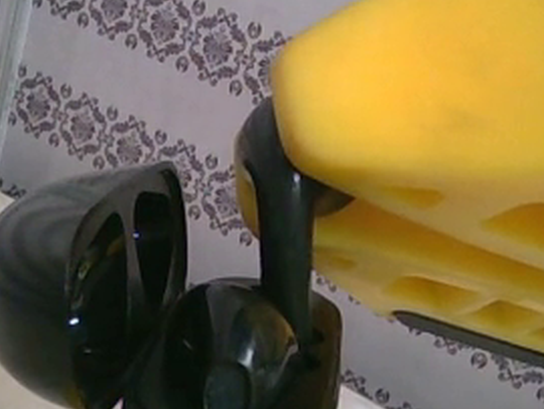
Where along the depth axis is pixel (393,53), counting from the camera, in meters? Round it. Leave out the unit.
0.08
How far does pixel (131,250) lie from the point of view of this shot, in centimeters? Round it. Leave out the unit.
8
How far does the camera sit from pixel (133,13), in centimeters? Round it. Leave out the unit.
76
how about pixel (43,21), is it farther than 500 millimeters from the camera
Yes
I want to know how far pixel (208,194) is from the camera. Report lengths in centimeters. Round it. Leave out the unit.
78
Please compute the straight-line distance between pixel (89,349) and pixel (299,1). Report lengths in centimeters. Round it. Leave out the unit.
65
